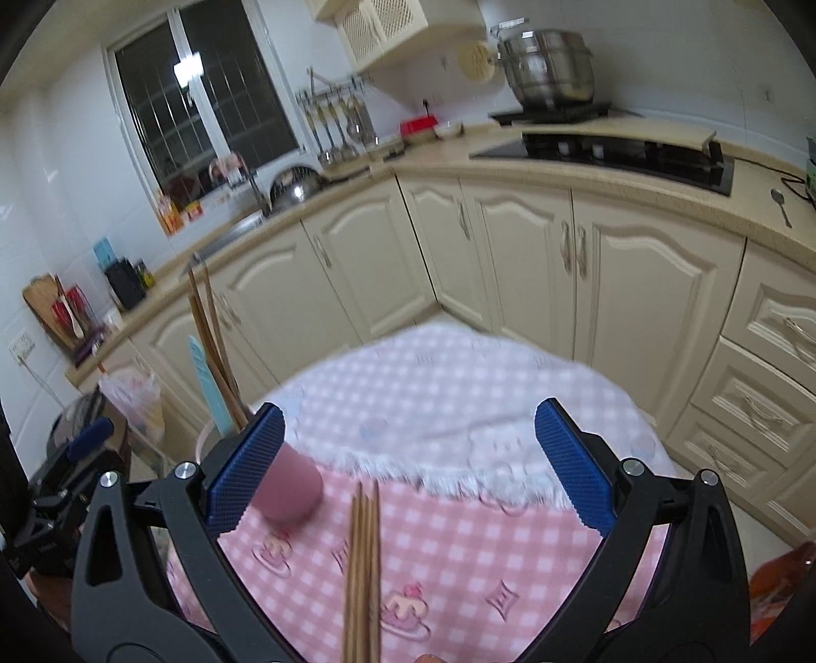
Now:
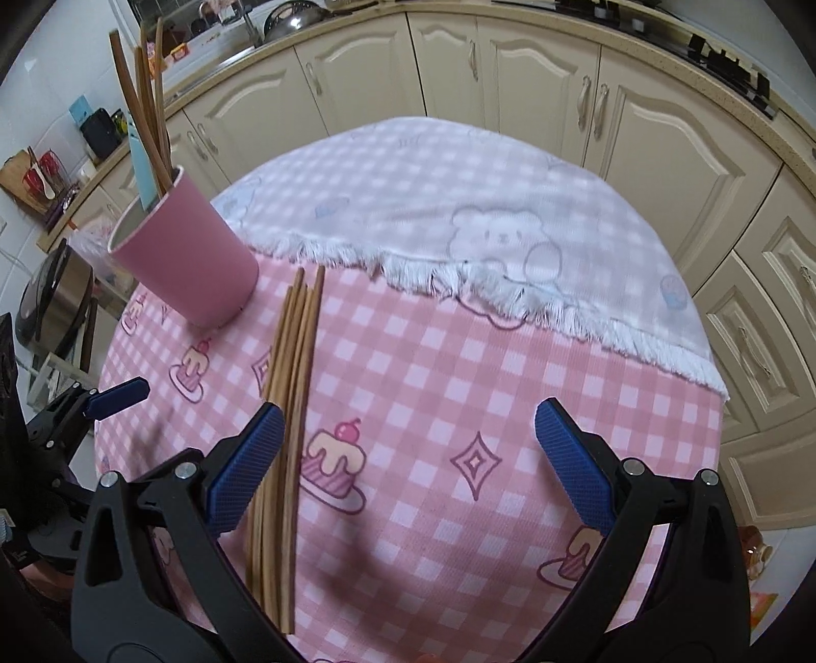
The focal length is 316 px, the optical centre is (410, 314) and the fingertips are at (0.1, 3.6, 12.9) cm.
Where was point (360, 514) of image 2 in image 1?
[427, 640]
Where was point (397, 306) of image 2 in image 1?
[437, 508]
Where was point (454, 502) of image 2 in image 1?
[490, 624]
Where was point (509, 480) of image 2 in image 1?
[526, 605]
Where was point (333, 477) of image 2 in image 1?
[405, 619]
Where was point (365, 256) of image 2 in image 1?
[408, 473]
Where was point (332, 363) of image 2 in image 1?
[395, 549]
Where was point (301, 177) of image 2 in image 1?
[341, 394]
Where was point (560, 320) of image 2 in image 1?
[552, 500]
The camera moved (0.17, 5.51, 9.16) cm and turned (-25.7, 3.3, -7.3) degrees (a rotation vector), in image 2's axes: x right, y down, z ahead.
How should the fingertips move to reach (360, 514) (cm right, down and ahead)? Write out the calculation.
In image 1: (427, 640)
Lens distortion: too large to triangulate
Depth by eye ≈ 14.1 cm
Right of the camera ≈ -2.7 cm
Down from the camera ≈ 10.6 cm
Offset = (right, down, depth) - fingertips = (-2.7, 10.6, 14.1) - (0.1, 3.6, 12.9) = (-2.8, 7.0, 1.2) cm
Would the fingertips close on that exact spot? no
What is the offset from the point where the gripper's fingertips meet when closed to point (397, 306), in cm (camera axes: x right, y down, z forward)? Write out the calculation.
In image 1: (437, 508)
Lens distortion: too large to triangulate
Depth by eye ≈ 19.7 cm
Right of the camera = (x - centre x) · depth / focal length = (397 - 410) · 19.7 / 316 = -0.8 cm
Down from the camera = (y - centre y) · depth / focal length = (306 - 314) · 19.7 / 316 = -0.5 cm
Offset = (right, down, depth) - fingertips = (-0.8, -0.5, 19.7) - (0.1, 3.6, 12.9) = (-0.9, -4.1, 6.8) cm
Would the fingertips close on that exact spot? no
